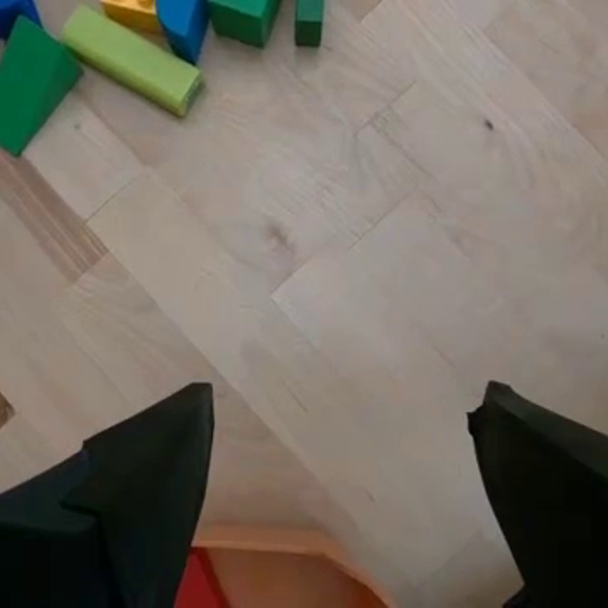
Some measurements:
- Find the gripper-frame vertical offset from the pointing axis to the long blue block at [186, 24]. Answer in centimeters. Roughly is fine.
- It's 9cm up in the gripper's frame.
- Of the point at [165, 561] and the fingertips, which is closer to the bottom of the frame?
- The point at [165, 561] is nearer the bottom of the frame than the fingertips.
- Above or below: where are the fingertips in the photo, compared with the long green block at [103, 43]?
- In the photo, the fingertips are below the long green block at [103, 43].
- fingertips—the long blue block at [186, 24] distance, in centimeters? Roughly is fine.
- roughly 24cm
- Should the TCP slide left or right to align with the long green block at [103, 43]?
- Left for the long green block at [103, 43].
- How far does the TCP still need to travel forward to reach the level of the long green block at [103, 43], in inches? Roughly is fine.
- Still 9in.
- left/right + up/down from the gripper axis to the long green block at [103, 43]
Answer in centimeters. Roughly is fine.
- Shift 11cm to the left and 9cm up.
